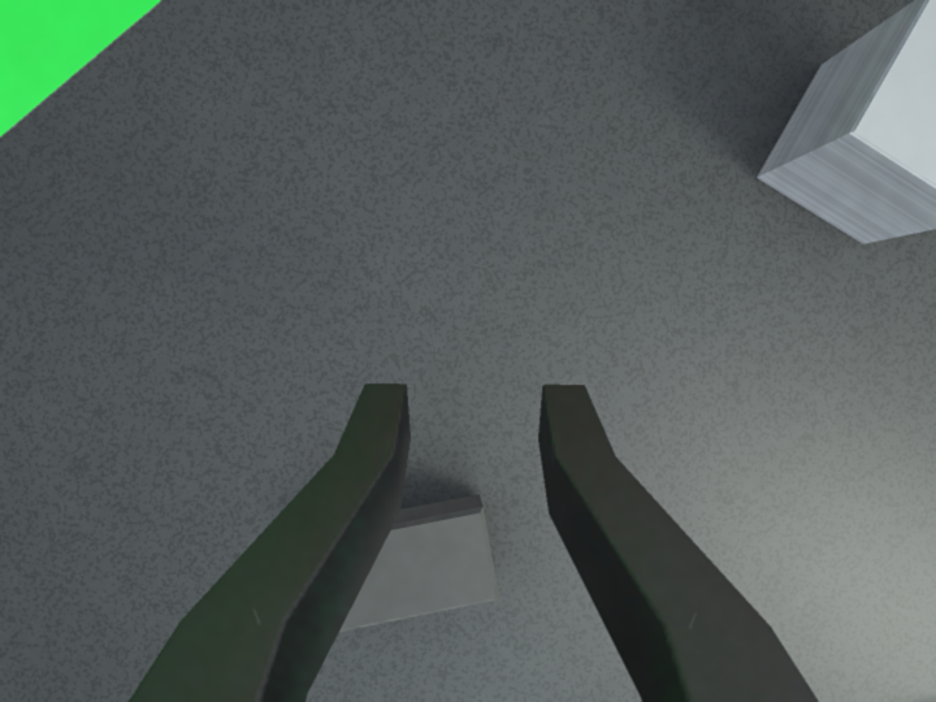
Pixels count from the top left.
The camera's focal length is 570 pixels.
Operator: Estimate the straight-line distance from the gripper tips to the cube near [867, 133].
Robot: Distance is 13.0 centimetres.
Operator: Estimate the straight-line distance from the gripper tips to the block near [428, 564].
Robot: Distance is 7.3 centimetres.
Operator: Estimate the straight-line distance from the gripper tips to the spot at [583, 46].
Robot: Distance is 13.8 centimetres.
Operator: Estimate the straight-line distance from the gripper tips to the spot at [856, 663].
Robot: Distance is 18.6 centimetres.
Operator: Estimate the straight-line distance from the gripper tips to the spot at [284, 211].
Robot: Distance is 10.5 centimetres.
